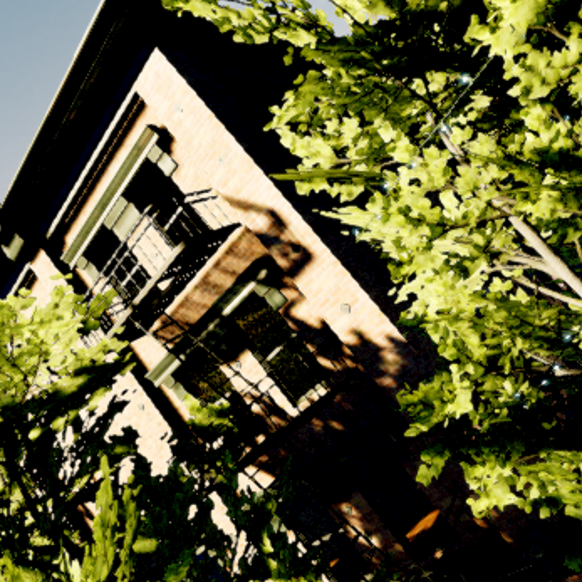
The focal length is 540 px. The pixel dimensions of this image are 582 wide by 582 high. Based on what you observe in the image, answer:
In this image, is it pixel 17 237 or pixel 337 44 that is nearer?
pixel 337 44

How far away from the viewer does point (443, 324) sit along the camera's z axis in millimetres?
4917

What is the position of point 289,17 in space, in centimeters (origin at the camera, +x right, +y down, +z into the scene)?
(-2, -237, 441)

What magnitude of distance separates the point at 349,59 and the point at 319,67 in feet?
33.2

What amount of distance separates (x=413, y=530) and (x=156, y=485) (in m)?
5.10

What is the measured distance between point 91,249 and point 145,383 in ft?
9.51

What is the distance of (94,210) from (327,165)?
17.2ft

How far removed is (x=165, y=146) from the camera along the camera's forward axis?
9060mm

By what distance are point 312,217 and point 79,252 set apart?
5.28 m

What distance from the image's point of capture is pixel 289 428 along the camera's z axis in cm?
759

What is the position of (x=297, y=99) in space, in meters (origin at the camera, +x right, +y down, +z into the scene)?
(0.09, -2.91, 7.84)

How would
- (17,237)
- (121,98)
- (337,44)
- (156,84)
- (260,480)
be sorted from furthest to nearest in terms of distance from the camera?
(17,237) > (260,480) > (121,98) > (156,84) > (337,44)

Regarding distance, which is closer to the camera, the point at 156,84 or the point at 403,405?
the point at 403,405

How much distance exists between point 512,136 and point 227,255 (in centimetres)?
518

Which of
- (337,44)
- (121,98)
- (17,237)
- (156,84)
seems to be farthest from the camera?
(17,237)

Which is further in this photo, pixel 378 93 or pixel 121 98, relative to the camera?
pixel 121 98

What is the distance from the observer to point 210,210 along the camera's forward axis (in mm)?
8965

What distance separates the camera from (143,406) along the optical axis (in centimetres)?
1086

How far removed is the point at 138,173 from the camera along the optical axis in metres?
9.42

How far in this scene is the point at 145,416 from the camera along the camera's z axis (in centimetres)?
1093

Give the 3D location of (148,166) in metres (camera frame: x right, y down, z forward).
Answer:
(-2.59, -2.27, 9.46)

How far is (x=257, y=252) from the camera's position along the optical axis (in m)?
8.74

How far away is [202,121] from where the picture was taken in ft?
27.0
